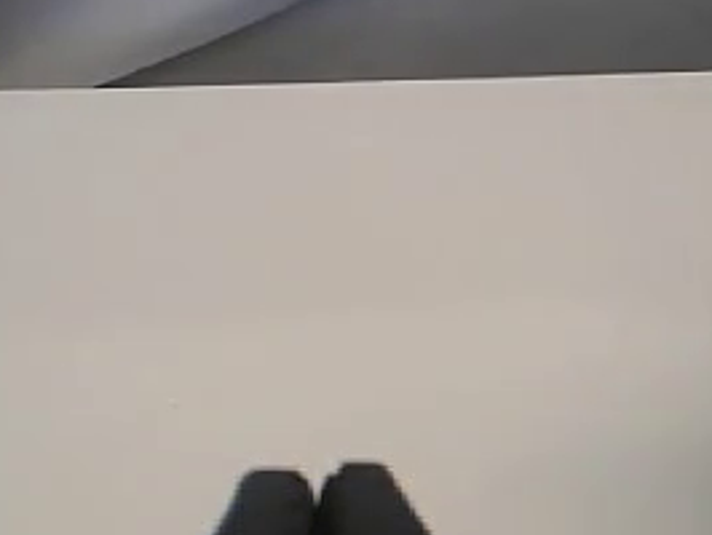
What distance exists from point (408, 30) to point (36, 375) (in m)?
0.57

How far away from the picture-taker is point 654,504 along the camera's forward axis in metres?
0.41

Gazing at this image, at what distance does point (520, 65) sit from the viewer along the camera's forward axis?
1006 millimetres

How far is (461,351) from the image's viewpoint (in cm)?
48.4

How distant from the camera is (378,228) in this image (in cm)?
56.0

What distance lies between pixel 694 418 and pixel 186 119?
0.31 meters

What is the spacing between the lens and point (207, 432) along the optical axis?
439 millimetres

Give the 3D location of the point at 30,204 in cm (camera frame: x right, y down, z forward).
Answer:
(-14.3, -2.8, 57.2)

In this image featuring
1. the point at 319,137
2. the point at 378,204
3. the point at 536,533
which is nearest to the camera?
the point at 536,533

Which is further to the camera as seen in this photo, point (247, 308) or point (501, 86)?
point (501, 86)

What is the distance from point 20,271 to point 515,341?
0.20 m

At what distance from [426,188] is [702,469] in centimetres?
20.8

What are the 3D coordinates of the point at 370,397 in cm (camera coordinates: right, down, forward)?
(0.5, 4.5, 45.9)

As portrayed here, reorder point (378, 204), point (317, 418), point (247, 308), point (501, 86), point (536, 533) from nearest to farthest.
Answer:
1. point (536, 533)
2. point (317, 418)
3. point (247, 308)
4. point (378, 204)
5. point (501, 86)

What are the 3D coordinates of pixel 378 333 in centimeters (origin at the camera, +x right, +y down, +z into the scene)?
(0.8, 2.5, 49.3)

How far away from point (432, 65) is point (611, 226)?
1.484 feet

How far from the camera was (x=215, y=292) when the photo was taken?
1.686 feet

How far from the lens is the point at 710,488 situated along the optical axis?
42.2cm

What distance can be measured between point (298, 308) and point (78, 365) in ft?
0.29

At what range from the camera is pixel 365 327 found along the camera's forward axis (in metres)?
0.50

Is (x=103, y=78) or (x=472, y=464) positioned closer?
(x=472, y=464)

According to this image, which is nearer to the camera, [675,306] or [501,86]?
[675,306]

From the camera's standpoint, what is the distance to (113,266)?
0.53 meters
